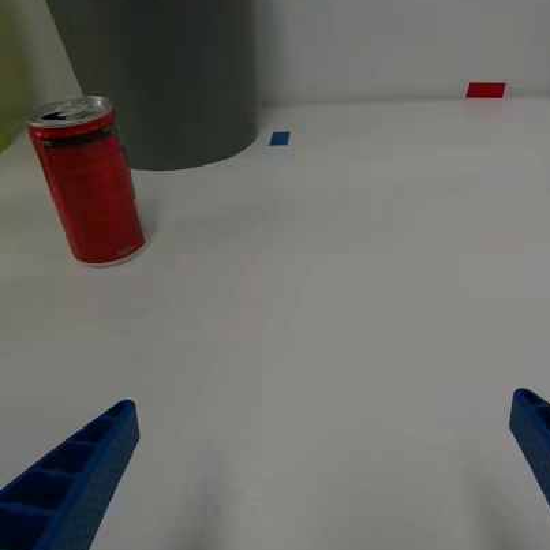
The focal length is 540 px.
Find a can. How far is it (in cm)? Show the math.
Location: (89, 179)
Endpoints: (64, 99), (111, 263)
Apparent size = sqrt((111 - 64)^2 + (263 - 99)^2) = 171 px
Actual size: about 11.3 cm
Depth = focal length * actual size / apparent size = 540 * 11.3 / 171 = 35.7 cm
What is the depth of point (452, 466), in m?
0.23
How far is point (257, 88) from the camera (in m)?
0.54
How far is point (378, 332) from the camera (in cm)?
30.6
